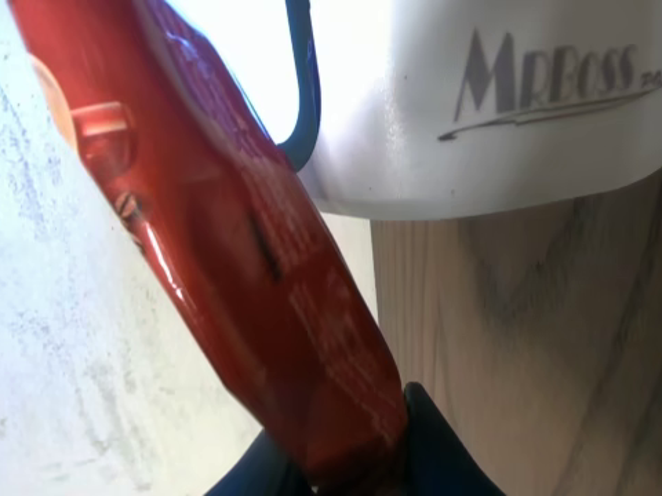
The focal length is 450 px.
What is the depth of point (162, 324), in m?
0.216
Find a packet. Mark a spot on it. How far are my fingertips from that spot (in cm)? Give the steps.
Where the fingertips would meet: at (350, 407), depth ≈ 9.5 cm
Packet: at (188, 166), depth ≈ 5.2 cm
Ahead = object depth − fingertip depth = 5.2 − 9.5 = -4.3 cm
Right of the fingertips ≈ -1.8 cm
Down from the fingertips ≈ -4.3 cm
Total distance = √(ahead² + right² + down²) = √((-4.3)² + (-1.8)² + (-4.3)²) = 6.3 cm
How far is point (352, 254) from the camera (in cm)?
24.1
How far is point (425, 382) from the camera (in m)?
0.223
